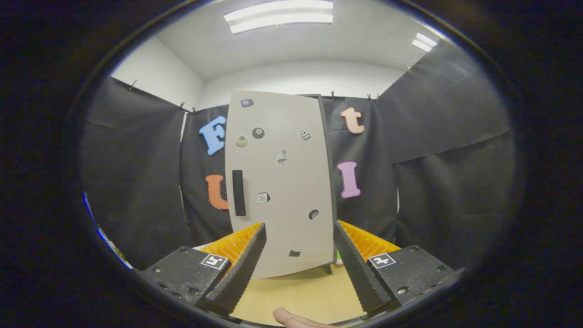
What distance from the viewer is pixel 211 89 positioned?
175.3 centimetres

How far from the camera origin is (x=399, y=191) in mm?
1023

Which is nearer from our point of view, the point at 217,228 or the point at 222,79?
the point at 217,228

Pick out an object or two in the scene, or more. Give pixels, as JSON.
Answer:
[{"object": "nearby cabinet door", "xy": [282, 182]}]

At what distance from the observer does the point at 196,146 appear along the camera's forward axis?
1.079 m

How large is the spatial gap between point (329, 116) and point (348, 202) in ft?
2.670

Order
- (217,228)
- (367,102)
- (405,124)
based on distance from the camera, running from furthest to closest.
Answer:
(367,102) → (217,228) → (405,124)

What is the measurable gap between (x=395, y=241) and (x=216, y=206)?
1.584m

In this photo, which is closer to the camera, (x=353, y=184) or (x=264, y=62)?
(x=353, y=184)

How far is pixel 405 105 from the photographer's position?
787 millimetres

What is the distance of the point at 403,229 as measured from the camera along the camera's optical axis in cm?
92.7

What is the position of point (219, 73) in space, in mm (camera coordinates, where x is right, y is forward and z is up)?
(-1257, 1711, 1838)

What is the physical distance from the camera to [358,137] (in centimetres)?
111.8

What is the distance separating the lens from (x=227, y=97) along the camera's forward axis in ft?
5.600

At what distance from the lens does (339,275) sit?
519 mm

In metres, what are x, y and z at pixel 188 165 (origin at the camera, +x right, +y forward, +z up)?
(-0.907, 1.033, 0.047)

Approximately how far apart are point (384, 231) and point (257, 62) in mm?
2968

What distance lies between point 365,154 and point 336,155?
255 mm
